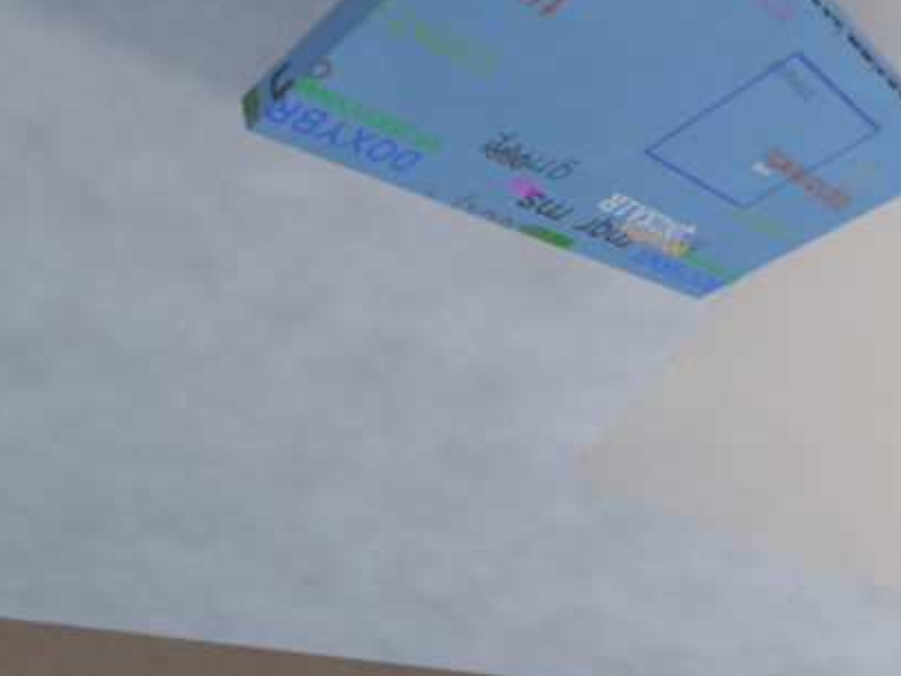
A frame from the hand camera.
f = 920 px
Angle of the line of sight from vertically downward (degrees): 46 deg
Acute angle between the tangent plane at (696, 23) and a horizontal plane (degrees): 30 deg
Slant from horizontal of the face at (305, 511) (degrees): 0 deg
